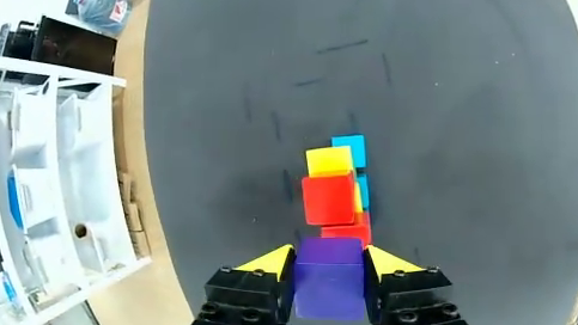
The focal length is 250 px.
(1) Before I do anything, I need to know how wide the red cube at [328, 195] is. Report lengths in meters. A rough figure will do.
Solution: 0.03
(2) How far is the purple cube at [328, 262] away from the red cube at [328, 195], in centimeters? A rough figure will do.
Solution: 6
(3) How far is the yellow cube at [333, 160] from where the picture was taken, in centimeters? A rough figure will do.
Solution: 18
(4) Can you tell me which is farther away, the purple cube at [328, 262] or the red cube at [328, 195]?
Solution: red cube
